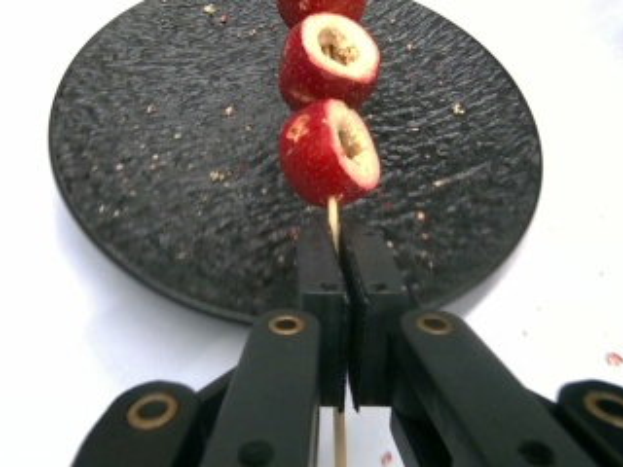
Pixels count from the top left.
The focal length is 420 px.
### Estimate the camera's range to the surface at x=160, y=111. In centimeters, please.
18.3

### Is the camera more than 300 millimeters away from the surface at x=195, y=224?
no

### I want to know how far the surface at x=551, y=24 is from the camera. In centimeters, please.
28.4

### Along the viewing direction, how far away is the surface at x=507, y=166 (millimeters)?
183

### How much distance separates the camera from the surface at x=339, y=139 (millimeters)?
99

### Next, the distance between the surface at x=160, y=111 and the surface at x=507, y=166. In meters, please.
0.152

